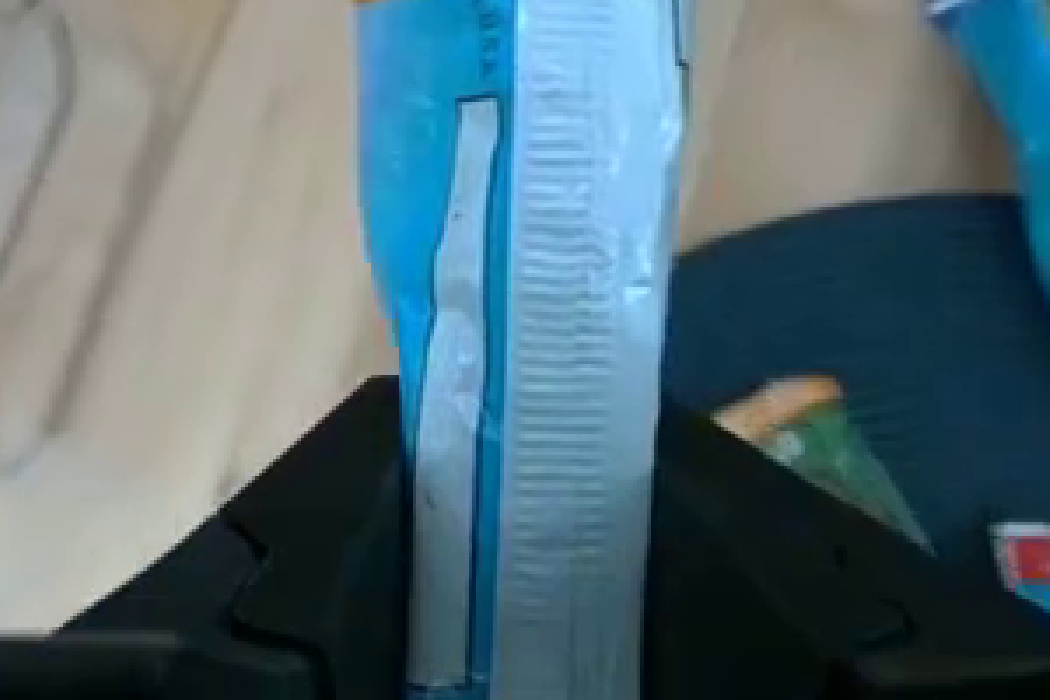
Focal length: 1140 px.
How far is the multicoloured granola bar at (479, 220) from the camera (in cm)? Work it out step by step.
Real span ~ 2.4 cm
Endpoints: (365, 220), (673, 220)
Span in pixels = 673 - 365 = 308 px
Depth = focal length * real span / span in pixels = 1140 * 2.4 / 308 = 8.9 cm
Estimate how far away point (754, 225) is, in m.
0.324
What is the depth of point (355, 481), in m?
0.080
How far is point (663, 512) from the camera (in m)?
0.082
